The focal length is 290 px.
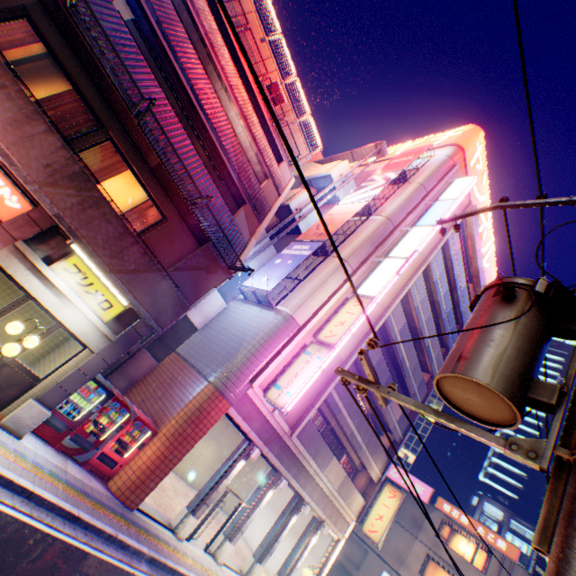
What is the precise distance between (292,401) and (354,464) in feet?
42.3

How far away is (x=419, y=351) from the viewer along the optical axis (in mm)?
23797

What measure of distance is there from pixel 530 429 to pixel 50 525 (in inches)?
2663

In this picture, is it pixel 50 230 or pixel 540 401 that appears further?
pixel 50 230

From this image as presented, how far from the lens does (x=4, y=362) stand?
745 centimetres

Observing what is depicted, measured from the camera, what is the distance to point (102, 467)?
956cm

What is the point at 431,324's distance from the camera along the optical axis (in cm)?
2228

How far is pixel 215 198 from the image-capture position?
33.3 ft

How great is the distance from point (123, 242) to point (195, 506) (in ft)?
35.2

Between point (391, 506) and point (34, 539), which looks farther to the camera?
point (391, 506)

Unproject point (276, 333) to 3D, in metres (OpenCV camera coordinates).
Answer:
(-0.51, 2.05, 13.01)

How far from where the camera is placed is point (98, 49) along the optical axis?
6.73 m

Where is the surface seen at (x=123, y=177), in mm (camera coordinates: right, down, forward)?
(-5320, -3571, 9328)

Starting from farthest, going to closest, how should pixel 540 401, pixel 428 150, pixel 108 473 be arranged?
pixel 428 150
pixel 108 473
pixel 540 401

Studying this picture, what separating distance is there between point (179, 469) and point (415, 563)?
20730mm

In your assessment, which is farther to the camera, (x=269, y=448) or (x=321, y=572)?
(x=321, y=572)

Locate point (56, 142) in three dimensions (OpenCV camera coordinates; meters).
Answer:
(-5.40, -3.39, 6.71)

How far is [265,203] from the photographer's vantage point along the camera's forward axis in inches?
547

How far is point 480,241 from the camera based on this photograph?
25516mm

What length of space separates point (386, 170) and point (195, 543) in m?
24.2

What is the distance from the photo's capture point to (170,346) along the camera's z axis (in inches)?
616

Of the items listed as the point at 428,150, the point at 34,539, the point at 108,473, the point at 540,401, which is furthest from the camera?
the point at 428,150

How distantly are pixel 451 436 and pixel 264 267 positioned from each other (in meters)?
58.1
